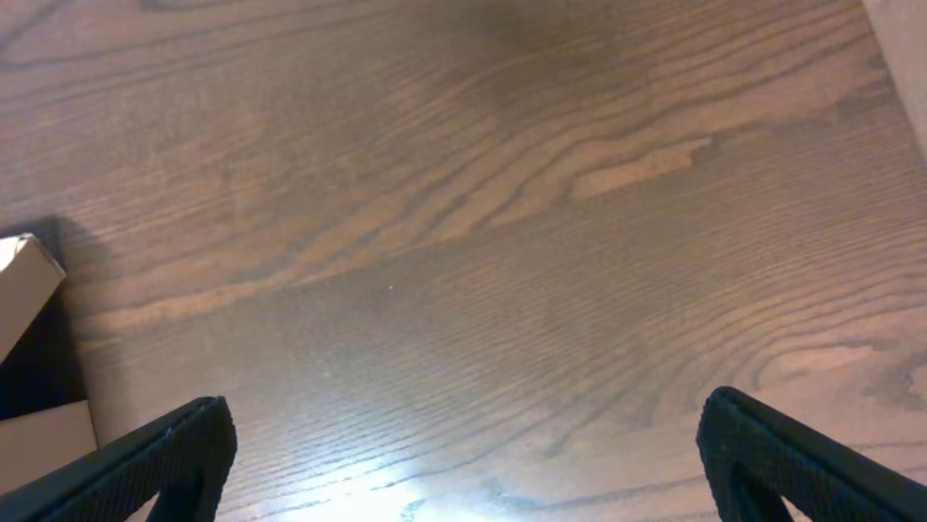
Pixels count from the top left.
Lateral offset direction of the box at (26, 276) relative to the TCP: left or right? Left.
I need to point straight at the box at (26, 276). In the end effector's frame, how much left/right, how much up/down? Left 30.6 centimetres, down 7.6 centimetres.
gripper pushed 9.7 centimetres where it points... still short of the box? Yes.
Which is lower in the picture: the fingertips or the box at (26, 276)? The fingertips.
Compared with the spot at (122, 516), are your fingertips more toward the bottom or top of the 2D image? Top.
